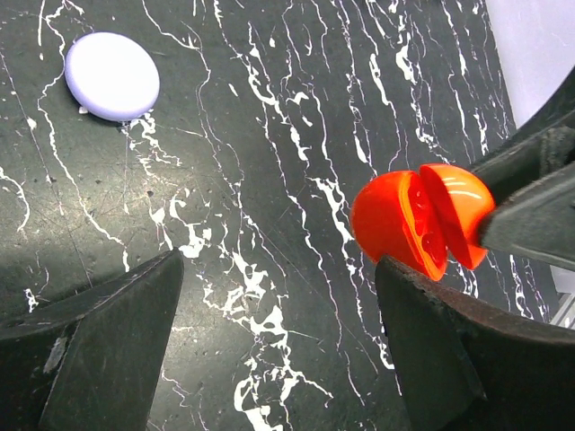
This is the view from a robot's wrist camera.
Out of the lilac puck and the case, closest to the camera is the case.
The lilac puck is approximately 49 millimeters in width.
